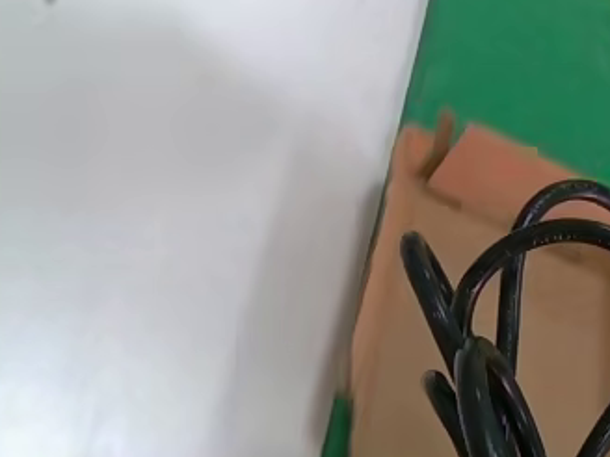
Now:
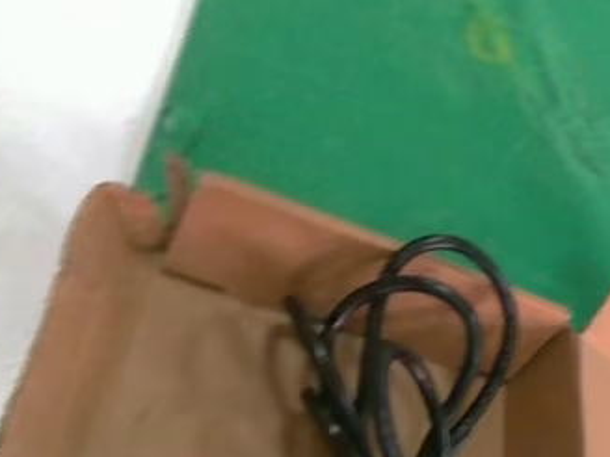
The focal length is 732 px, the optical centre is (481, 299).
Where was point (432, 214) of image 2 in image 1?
[593, 166]
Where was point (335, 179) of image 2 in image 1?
[526, 135]
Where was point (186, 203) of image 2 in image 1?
[453, 142]
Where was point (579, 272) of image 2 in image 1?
out of view
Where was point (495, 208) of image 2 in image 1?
out of view
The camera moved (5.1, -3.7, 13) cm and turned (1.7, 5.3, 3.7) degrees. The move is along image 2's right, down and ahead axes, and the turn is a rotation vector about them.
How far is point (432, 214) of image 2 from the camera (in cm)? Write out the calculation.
Match in image 1: (593, 166)
Lens distortion: small
With the camera's turn undone = (593, 166) rotated by (-1.7, -5.3, -3.7) degrees = (516, 185)
Disparity in x = 516 - 432 = 84 px
Pixels from centre = 516 - 481 = 35 px
Depth = (focal length * move right - pixels from centre * move ahead) / disparity = (732 * 5.1 - 35 * 13) / 84 = (3733.2 - 455) / 84 = 3278.2 / 84 = 39.0 cm
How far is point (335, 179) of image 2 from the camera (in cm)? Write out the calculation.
Match in image 1: (526, 135)
Lens distortion: small
With the camera's turn undone = (526, 135) rotated by (-1.7, -5.3, -3.7) degrees = (448, 157)
Disparity in x = 448 - 335 = 113 px
Pixels from centre = 448 - 481 = -33 px
Depth = (focal length * move right - pixels from centre * move ahead) / disparity = (732 * 5.1 - (-33) * 13) / 113 = (3733.2 - (-429)) / 113 = 4162.2 / 113 = 36.8 cm
